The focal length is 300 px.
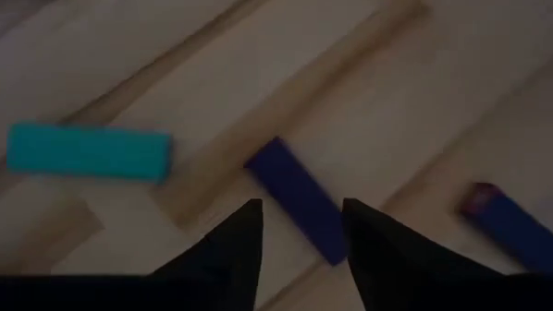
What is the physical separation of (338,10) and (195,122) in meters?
0.11

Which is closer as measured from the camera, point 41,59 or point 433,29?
point 41,59

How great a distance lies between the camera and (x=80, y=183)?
16.1 centimetres

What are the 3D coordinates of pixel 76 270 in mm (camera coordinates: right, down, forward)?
(-110, 64, 161)

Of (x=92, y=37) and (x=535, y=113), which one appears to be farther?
(x=535, y=113)

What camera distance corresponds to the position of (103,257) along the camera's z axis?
0.16 metres

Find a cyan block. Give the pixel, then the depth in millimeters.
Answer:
(88,150), 149 millimeters

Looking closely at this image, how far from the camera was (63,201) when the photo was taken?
160mm

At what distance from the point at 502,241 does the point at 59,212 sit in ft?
0.83

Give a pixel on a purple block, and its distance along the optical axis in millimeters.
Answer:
(301,198), 163 millimeters

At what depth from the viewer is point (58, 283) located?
0.03 metres

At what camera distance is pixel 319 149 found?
0.581 ft

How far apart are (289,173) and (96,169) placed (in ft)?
0.33

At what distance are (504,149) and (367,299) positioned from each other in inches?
6.68

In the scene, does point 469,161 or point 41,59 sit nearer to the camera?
point 41,59

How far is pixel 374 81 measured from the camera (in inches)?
7.13

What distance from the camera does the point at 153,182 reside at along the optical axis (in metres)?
0.17

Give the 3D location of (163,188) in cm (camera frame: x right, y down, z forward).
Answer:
(-6.3, 1.9, 16.7)

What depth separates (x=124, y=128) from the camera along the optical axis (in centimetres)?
16.4
